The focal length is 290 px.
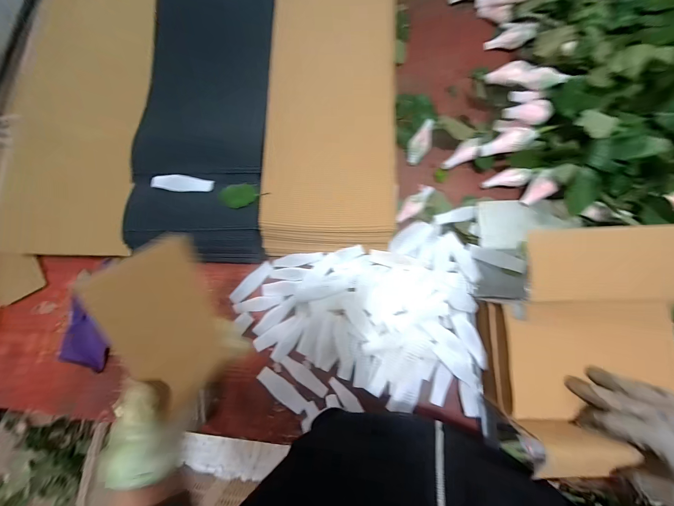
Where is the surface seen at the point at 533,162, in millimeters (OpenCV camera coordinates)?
(343, -157, 509)

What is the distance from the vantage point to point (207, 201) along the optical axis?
0.456m

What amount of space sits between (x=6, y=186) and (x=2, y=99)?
148 mm

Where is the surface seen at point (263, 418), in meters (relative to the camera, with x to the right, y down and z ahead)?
(-0.121, 0.272, 0.481)

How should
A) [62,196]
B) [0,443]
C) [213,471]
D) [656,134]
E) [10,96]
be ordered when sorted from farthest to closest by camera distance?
[0,443] > [213,471] > [62,196] > [10,96] > [656,134]

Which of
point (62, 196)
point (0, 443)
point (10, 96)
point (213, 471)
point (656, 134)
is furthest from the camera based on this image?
point (0, 443)

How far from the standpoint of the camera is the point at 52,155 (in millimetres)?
588

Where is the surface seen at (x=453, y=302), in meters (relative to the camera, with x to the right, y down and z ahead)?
(0.186, 0.079, 0.466)

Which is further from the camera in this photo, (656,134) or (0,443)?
(0,443)

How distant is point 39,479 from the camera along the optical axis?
1.214 m

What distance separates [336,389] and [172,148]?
46.6cm

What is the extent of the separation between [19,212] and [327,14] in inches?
26.31

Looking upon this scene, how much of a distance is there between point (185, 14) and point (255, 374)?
619 millimetres

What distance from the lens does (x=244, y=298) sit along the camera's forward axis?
51.0 centimetres

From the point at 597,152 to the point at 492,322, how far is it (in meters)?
0.325

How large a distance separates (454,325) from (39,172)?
82.6 centimetres

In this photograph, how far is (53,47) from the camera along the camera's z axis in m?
0.548

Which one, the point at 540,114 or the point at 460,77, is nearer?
the point at 540,114

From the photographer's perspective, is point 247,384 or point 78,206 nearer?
point 247,384

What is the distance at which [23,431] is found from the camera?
121.1 centimetres

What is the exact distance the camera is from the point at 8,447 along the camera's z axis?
1.292m

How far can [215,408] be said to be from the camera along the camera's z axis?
485mm

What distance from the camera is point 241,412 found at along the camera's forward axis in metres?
0.488
